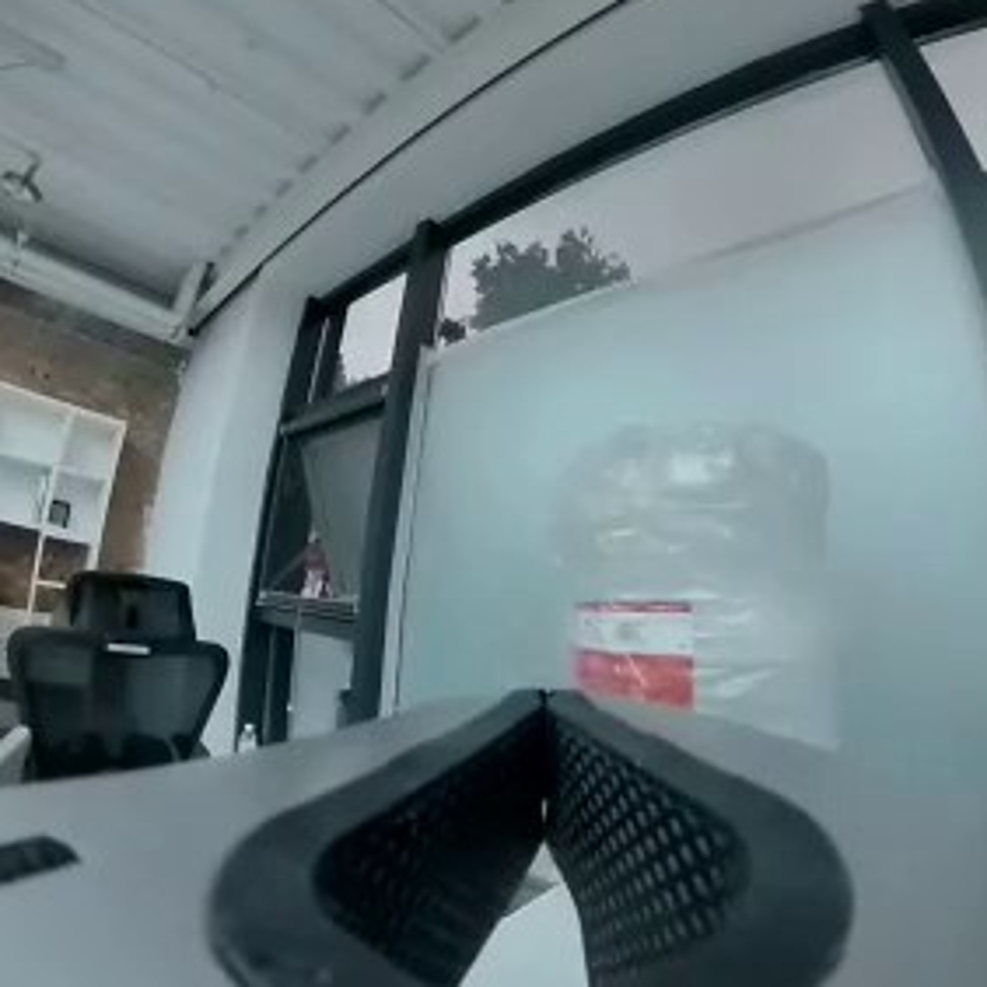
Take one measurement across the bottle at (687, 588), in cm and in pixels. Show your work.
True size: about 22.1 cm
Edge pixels: (571, 595), (823, 580)
Apparent size = sqrt((823 - 571)^2 + (595 - 580)^2) = 252 px
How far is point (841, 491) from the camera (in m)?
0.939
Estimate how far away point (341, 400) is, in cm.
200.7
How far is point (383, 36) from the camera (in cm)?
148.0
